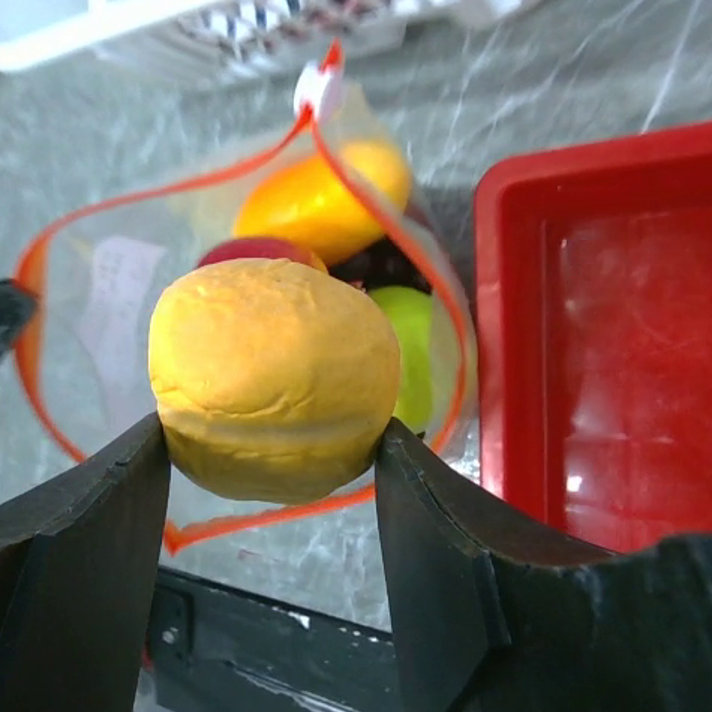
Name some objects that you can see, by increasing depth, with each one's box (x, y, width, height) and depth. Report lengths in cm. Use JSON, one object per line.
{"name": "yellow plastic toy fruit", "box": [148, 259, 252, 245], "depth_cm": 12.0}
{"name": "yellow plastic toy fruit", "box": [232, 141, 180, 126], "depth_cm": 27.7}

